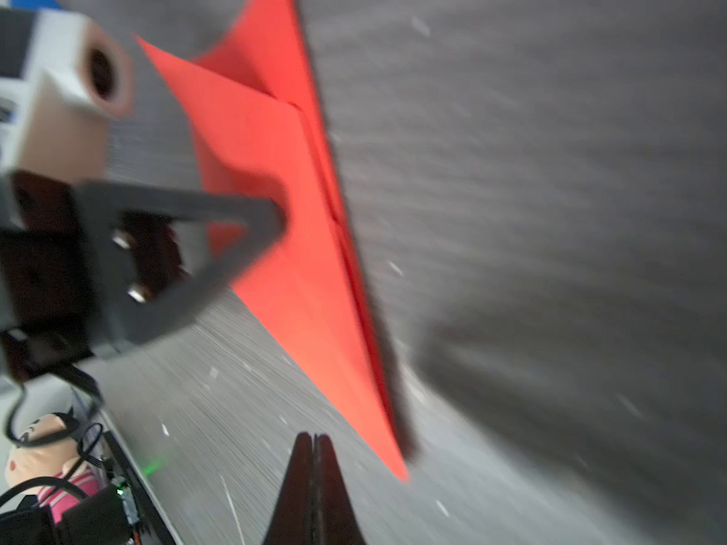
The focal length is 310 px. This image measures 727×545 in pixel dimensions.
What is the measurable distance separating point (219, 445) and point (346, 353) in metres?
0.14

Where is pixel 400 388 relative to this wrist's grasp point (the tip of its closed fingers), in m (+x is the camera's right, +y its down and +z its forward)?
(0.027, -0.011, 0.024)

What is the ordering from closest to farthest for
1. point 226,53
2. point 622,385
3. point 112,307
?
1. point 622,385
2. point 112,307
3. point 226,53

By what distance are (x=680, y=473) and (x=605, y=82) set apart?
0.276ft

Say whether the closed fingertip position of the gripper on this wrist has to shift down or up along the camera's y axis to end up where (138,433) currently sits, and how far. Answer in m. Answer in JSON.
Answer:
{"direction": "down", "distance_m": 0.115}

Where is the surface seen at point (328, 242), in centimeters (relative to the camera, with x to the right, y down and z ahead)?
(-1.5, -1.1, 12.1)

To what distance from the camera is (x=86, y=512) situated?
0.29 meters

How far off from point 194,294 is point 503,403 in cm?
11.5

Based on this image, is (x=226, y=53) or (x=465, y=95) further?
(x=226, y=53)

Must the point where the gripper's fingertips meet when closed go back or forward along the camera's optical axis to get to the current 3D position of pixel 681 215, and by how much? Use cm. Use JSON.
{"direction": "back", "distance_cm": 1.9}

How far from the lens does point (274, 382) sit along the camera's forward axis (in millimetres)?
157

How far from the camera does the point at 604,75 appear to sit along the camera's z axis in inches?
3.00

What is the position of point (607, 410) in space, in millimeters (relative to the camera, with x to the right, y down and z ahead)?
(60, 32, 85)

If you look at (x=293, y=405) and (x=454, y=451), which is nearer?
(x=454, y=451)

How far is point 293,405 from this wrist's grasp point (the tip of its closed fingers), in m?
0.06

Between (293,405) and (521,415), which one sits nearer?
(521,415)

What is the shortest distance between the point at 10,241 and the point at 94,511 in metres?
0.38

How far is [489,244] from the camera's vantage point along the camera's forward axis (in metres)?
0.09

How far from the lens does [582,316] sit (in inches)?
3.34

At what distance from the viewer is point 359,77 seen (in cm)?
10.6

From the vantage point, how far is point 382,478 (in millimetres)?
127

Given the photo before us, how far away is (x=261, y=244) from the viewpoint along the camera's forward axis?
0.12m

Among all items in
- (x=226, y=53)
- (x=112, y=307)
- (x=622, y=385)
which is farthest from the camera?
(x=226, y=53)

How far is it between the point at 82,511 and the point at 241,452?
28.5 centimetres

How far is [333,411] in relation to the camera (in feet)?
0.45

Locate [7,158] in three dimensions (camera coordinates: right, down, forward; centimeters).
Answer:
(-14.1, -4.3, 10.3)

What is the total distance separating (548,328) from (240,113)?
0.14m
